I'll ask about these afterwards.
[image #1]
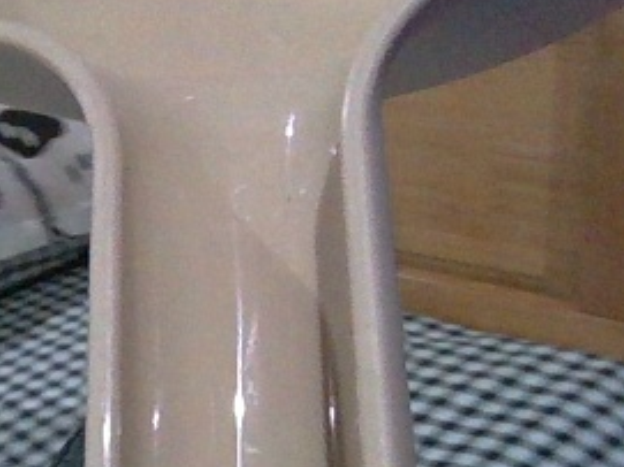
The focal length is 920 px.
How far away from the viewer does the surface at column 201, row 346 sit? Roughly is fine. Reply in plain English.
0.09 metres from the camera.

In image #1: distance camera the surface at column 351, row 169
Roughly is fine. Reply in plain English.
0.09 metres.

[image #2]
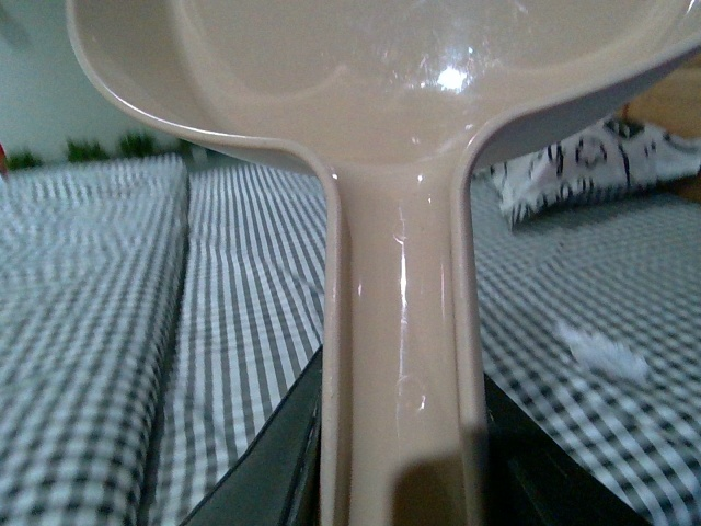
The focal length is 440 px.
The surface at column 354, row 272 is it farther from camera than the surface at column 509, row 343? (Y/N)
N

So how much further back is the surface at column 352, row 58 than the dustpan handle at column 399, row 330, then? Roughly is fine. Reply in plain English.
It's 0.09 metres deeper.

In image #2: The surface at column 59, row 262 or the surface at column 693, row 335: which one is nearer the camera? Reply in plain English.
The surface at column 693, row 335 is nearer.

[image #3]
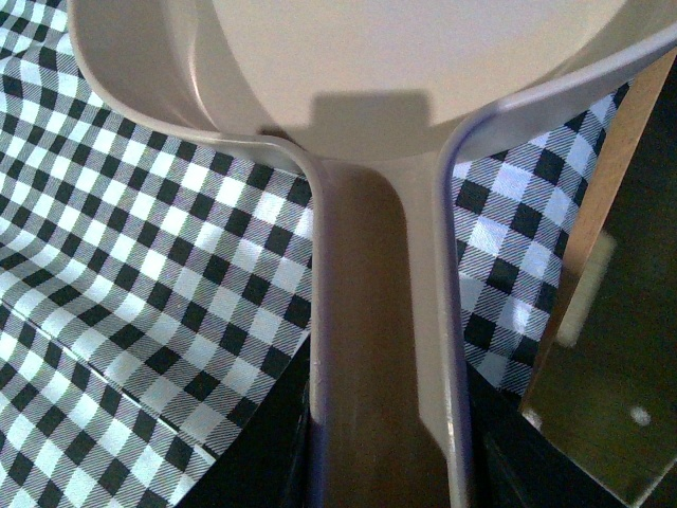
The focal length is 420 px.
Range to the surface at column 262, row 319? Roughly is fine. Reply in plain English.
Its depth is about 0.16 metres.

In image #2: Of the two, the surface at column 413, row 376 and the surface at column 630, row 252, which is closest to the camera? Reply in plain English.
The surface at column 413, row 376 is in front.

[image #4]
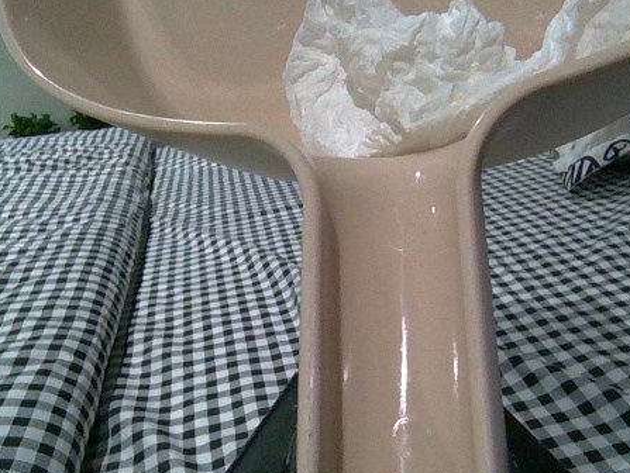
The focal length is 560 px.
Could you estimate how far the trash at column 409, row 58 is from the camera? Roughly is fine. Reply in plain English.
It's 0.14 metres away.

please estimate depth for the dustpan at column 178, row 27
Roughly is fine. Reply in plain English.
The depth is 0.21 metres.

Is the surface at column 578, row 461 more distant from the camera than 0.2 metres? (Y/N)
Y

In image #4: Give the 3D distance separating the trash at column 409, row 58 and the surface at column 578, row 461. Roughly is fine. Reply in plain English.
That's roughly 0.35 metres.

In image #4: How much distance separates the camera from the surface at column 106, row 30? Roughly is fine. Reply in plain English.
0.20 metres or so.

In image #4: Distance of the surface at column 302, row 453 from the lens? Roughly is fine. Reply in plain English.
Depth: 0.07 metres.

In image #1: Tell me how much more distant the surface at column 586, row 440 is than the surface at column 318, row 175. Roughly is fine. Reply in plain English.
About 0.51 metres.

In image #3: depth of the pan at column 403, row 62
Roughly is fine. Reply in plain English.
Depth: 0.16 metres.

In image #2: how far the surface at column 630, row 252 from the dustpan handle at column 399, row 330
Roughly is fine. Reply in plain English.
Approximately 0.84 metres.

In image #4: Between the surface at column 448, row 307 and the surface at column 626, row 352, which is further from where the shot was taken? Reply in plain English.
the surface at column 626, row 352

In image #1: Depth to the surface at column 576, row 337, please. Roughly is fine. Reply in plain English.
The surface at column 576, row 337 sits about 0.73 metres away.

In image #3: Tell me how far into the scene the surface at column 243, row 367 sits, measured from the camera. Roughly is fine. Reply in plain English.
Maybe 0.16 metres.

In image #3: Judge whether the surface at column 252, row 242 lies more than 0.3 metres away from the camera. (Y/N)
N

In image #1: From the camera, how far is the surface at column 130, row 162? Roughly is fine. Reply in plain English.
Maybe 0.10 metres.

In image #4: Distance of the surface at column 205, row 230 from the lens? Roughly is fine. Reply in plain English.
About 0.93 metres from the camera.

